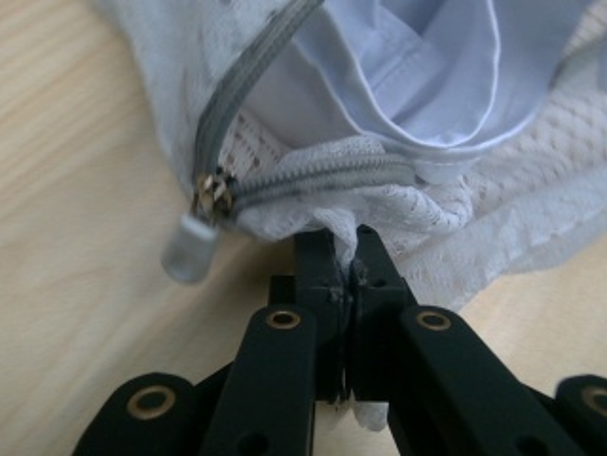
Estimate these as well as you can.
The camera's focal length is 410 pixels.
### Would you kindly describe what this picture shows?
A black gripper is pinching the edge of an open, pale mesh bag with light-coloured fabric inside, resting on a light wood-grain surface.

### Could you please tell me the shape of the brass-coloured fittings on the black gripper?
Round, like small rings

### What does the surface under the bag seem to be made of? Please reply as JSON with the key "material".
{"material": "wood"}

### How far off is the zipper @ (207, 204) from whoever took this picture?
3.6 inches.

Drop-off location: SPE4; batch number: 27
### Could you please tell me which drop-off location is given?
The drop-off location is SPE4.

